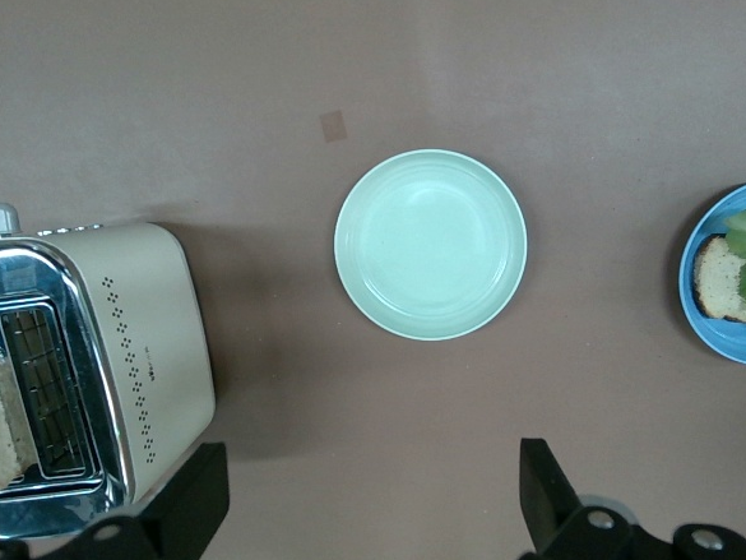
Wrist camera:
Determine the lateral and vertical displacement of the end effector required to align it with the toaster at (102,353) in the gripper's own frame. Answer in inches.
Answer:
left 9 in / down 1 in
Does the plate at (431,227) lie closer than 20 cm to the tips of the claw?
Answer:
no
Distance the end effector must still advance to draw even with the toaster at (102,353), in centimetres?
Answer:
22 cm
